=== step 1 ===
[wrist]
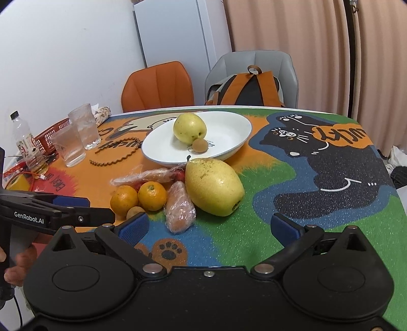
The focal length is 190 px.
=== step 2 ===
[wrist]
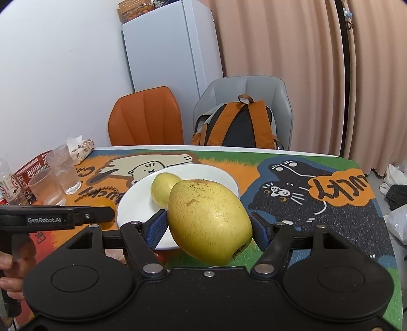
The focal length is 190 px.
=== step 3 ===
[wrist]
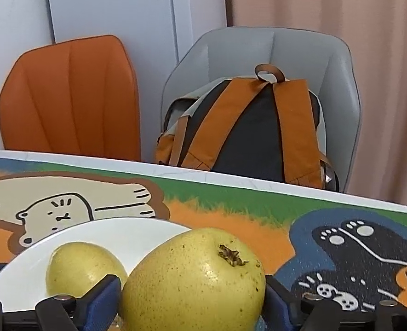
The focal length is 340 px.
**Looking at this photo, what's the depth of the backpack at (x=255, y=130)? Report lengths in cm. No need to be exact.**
66 cm

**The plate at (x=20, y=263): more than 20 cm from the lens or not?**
Yep

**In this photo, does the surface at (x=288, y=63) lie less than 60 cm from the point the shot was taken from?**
Nope

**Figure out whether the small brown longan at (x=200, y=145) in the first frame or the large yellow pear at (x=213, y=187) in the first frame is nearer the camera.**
The large yellow pear

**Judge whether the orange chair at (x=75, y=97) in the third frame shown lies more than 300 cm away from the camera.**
Nope

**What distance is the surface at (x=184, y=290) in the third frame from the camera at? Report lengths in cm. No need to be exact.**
11 cm

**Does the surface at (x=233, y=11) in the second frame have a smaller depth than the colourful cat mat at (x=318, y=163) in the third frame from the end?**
Nope

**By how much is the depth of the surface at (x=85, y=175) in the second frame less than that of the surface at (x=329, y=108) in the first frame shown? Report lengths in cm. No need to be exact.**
79 cm

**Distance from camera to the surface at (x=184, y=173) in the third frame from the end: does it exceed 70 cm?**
Nope

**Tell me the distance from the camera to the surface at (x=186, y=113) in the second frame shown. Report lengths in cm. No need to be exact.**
117 cm

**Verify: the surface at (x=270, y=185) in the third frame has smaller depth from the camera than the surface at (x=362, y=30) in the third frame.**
Yep

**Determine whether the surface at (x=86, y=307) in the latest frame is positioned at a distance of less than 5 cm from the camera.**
Nope

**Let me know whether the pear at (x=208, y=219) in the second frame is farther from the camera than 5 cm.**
Yep

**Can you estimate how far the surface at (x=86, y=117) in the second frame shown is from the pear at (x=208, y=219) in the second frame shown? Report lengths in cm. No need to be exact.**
111 cm

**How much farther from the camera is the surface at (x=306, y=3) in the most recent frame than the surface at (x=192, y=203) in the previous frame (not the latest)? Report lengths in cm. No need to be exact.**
112 cm

